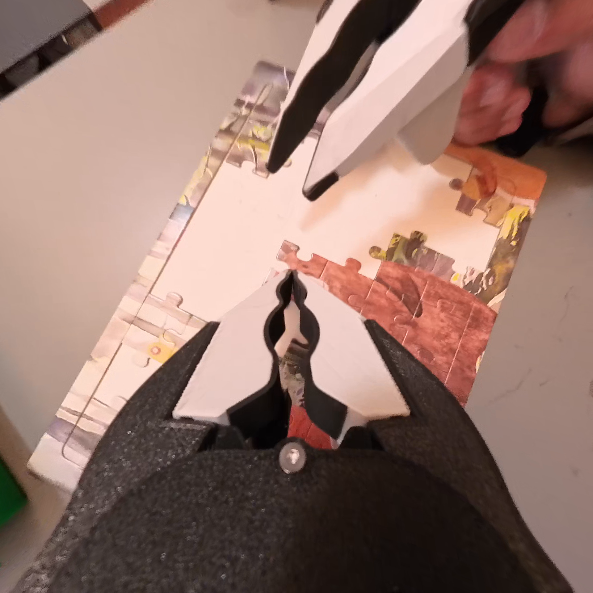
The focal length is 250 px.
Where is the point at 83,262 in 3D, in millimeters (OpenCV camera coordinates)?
(-137, -22, 160)

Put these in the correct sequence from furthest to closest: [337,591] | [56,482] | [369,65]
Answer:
[56,482] → [369,65] → [337,591]

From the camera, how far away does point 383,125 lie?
0.09 meters

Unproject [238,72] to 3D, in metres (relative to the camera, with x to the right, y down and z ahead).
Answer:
(-0.042, -0.162, 0.180)

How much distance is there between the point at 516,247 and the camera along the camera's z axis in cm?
16.1

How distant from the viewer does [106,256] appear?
0.528 feet

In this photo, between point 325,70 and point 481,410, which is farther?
point 481,410

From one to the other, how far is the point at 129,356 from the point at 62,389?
0.141ft

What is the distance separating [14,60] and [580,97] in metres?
0.36

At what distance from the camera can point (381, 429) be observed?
0.199 ft

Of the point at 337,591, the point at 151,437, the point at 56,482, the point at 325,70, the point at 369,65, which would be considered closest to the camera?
the point at 337,591

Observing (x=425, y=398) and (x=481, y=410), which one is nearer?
(x=425, y=398)

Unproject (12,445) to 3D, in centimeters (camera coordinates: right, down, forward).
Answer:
(-16.5, 8.7, 14.5)

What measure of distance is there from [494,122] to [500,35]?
62mm

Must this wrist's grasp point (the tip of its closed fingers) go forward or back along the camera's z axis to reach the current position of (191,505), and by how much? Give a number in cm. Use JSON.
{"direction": "back", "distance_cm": 10.8}

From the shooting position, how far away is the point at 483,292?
15.7 centimetres

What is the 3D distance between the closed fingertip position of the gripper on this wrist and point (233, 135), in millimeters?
109

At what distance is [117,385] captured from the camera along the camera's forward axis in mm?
150

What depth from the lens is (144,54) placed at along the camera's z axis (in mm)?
182

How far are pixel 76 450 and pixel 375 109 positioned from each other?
0.23 meters

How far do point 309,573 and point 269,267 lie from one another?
138mm

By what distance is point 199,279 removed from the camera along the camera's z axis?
0.16m

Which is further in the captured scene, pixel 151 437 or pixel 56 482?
pixel 56 482

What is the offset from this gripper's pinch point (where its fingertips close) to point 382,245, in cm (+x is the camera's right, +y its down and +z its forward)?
(5.6, -1.9, 0.9)

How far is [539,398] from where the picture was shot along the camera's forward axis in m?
0.15

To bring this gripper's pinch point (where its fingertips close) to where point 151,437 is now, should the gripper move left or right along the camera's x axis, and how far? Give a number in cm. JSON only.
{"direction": "left", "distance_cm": 3.4}

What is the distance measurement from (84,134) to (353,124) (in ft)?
0.64
